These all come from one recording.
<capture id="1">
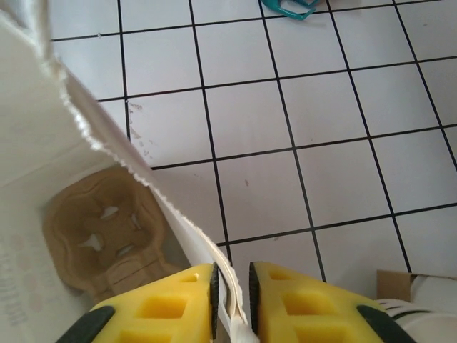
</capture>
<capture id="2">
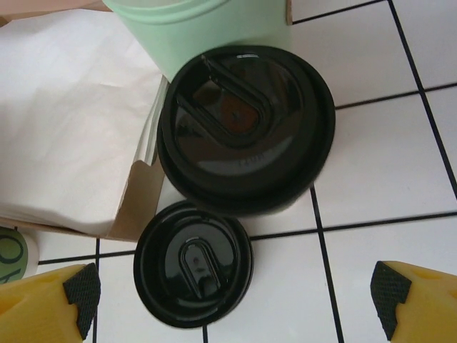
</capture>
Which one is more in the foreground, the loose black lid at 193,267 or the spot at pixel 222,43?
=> The spot at pixel 222,43 is nearer the lens.
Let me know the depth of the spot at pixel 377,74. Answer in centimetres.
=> Roughly 24.1 centimetres from the viewpoint.
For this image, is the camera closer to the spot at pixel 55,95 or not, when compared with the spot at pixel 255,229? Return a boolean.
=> false
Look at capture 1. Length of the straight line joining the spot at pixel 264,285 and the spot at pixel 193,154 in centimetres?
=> They're about 28.1 centimetres apart.
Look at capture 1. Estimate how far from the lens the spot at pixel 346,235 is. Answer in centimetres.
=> Approximately 32.6 centimetres.
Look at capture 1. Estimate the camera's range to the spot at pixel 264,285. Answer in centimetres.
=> It's roughly 7.3 centimetres from the lens.
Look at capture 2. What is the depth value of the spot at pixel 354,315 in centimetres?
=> Around 19.8 centimetres.
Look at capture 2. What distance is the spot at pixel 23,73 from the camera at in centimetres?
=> Roughly 27.3 centimetres from the viewpoint.
